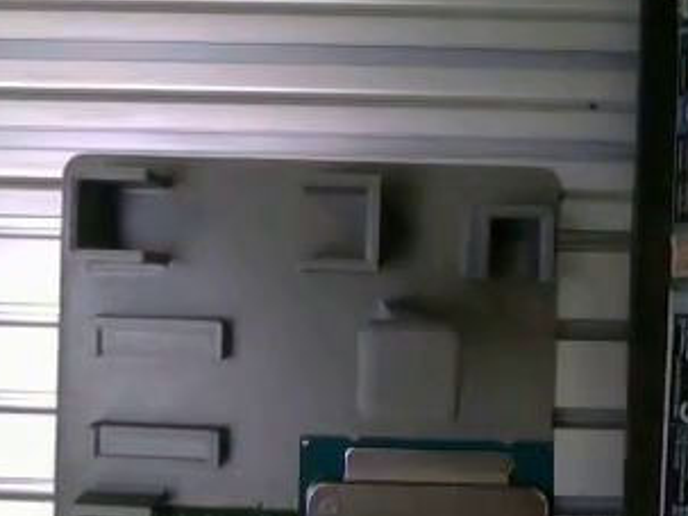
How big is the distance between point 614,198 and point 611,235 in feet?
0.053

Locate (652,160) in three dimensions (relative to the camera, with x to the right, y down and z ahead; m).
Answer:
(0.130, -0.041, 0.376)

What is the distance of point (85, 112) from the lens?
0.404 m

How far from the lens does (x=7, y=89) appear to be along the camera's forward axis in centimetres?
40.6

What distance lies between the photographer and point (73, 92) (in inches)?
15.93

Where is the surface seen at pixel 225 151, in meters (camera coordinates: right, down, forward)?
(-0.052, -0.047, 0.402)

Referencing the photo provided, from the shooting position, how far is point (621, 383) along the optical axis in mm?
393

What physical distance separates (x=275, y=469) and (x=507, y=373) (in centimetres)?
11.0

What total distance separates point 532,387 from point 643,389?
47 millimetres

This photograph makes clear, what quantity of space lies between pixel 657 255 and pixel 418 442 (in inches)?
9.75

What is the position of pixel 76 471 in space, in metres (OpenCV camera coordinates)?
(-0.118, 0.095, 0.395)

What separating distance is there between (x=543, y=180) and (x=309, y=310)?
0.382 feet

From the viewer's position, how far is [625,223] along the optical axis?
1.294 ft

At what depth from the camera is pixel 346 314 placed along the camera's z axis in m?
0.392

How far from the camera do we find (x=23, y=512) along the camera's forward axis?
0.404 meters

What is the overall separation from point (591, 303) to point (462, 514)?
257 millimetres

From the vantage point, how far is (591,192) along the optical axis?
0.395m

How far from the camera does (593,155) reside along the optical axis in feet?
1.296
